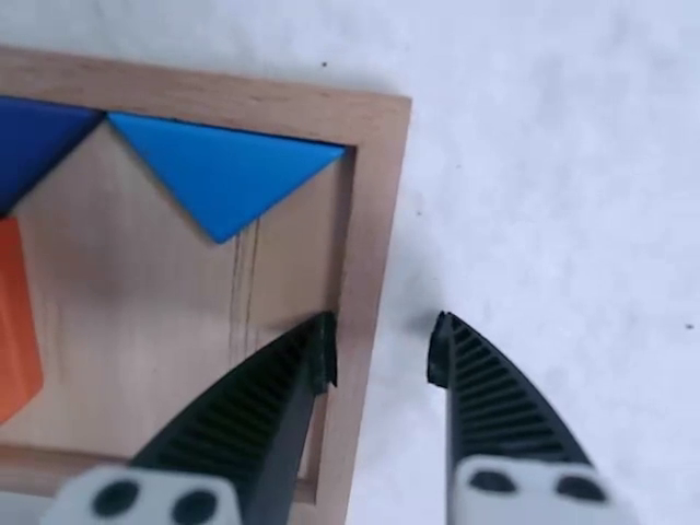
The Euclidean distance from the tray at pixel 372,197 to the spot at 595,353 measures 7.0 centimetres.
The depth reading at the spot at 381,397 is 13.2 centimetres.
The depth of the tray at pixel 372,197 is 10.5 centimetres.
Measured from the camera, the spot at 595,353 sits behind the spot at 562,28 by 2.8 centimetres.
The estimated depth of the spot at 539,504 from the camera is 6.9 centimetres.
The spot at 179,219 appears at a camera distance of 11.2 centimetres.
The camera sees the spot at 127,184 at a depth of 11.0 centimetres.
